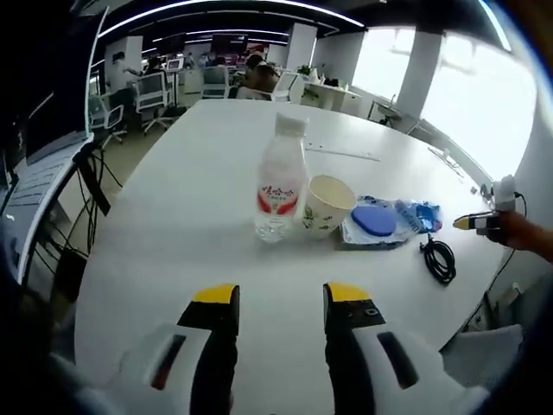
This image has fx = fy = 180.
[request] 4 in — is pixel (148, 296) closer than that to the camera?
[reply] No
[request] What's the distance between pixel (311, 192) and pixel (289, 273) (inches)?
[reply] 4.3 in
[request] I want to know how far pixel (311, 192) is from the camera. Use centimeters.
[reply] 23.1 cm
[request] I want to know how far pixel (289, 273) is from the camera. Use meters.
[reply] 0.229 m
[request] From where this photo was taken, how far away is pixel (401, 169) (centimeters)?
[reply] 55.0 cm
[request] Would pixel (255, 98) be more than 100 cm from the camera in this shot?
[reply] Yes
